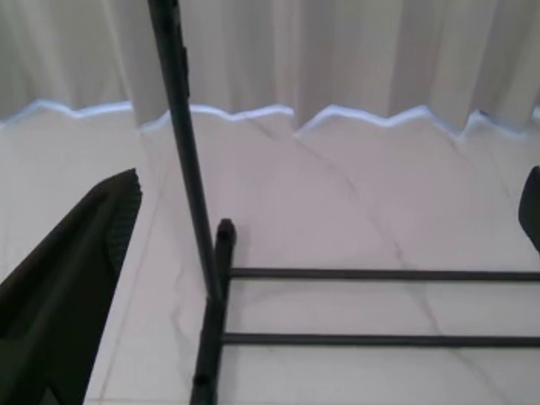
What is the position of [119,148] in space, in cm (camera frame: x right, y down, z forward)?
(-38.1, -13.8, 128.0)

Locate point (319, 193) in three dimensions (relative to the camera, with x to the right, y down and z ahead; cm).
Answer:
(11.7, -2.2, 115.2)

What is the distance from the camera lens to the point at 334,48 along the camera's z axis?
4.032ft

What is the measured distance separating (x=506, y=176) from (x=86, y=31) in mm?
1086

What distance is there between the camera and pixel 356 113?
1.35m

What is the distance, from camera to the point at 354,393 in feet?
2.67

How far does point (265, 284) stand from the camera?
969 mm

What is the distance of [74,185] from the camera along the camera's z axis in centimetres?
117.6

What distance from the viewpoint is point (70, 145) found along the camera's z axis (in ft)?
4.24

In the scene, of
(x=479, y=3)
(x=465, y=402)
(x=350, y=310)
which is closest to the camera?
(x=465, y=402)

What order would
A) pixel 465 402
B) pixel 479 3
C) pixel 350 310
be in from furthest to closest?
pixel 479 3
pixel 350 310
pixel 465 402

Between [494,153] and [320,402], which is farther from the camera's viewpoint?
[494,153]

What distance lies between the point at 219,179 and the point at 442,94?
2.035ft

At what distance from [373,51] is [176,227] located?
0.64 m

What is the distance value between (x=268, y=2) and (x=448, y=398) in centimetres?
92.4

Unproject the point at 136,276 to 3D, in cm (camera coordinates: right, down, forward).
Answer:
(-26.3, 14.6, 99.7)

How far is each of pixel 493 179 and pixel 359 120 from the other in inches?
14.91

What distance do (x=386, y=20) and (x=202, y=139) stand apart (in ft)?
1.77

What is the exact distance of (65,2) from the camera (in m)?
1.18

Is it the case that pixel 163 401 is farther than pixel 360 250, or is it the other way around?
pixel 360 250

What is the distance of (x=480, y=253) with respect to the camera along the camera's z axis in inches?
39.79

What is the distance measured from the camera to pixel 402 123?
1334 millimetres

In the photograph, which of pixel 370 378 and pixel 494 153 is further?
pixel 494 153
